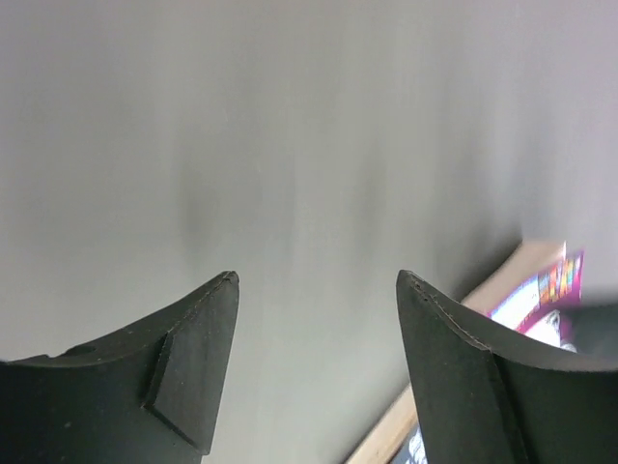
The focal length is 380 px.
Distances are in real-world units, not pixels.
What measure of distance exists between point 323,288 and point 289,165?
85mm

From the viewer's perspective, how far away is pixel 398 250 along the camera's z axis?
289 millimetres

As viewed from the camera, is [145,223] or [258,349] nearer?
[145,223]

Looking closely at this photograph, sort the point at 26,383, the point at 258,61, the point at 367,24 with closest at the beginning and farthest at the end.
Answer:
the point at 26,383 < the point at 258,61 < the point at 367,24

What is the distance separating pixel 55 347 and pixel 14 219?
0.063 meters

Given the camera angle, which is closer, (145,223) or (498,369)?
(498,369)

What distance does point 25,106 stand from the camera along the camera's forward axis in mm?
161

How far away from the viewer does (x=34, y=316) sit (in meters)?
0.173

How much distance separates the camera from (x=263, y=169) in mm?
223

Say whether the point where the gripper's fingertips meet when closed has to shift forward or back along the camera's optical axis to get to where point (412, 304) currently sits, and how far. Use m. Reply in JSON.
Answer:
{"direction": "back", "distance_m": 0.027}

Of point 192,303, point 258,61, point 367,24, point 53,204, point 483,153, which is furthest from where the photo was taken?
point 483,153

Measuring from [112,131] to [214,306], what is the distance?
11.5 centimetres

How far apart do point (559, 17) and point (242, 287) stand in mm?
391

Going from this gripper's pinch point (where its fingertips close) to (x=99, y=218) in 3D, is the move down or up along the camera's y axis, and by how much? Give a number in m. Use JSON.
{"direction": "up", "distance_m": 0.026}

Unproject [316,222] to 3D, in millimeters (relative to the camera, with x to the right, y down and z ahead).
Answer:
(2, -6, 247)

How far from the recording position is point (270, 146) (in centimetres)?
22.3

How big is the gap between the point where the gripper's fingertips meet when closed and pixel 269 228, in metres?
0.088

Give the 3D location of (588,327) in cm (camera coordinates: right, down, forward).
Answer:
(20.1, 6.9, 27.3)

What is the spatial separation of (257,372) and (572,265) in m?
0.265

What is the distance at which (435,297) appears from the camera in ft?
0.364

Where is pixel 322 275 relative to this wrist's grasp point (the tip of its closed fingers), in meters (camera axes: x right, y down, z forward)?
(0.005, 0.010, 0.106)

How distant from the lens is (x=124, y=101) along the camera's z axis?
0.180 meters

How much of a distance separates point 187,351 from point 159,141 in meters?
0.132

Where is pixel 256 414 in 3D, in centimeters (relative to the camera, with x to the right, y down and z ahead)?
(-3.7, 11.7, 24.3)

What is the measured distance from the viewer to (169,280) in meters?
0.203

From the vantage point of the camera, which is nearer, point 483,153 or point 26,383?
point 26,383

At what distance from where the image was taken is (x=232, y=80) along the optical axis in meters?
0.206
